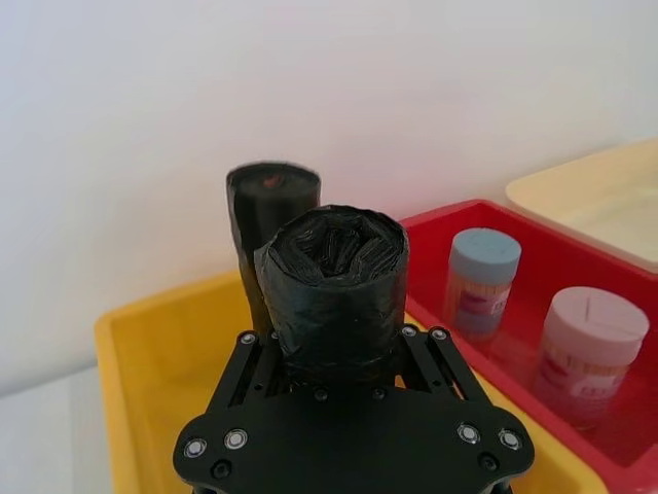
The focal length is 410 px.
distance camera to the garbage bag at [331, 293] ... 10.5 centimetres
